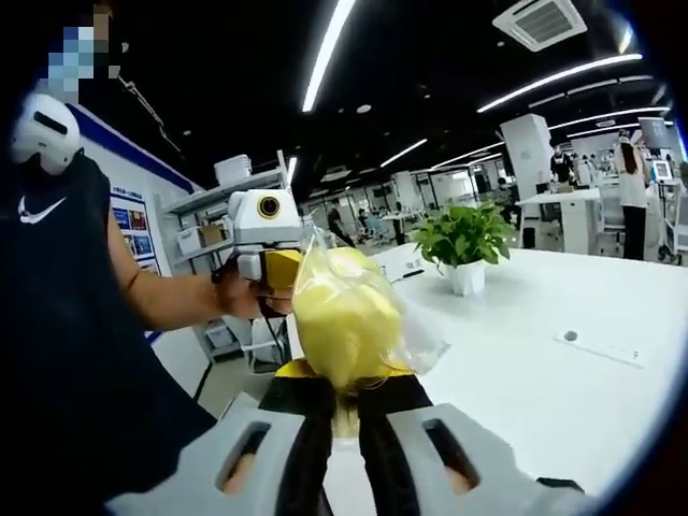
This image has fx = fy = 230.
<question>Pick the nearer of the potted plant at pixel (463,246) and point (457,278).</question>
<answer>The potted plant at pixel (463,246).</answer>
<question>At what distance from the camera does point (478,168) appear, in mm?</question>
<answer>4912 mm.</answer>
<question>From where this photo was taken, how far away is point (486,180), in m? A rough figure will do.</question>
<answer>4.68 m.</answer>
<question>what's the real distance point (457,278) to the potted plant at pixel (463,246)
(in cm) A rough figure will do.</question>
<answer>16 cm.</answer>
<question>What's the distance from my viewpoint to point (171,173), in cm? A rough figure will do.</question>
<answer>236 cm.</answer>
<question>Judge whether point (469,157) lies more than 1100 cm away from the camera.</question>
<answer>No.</answer>
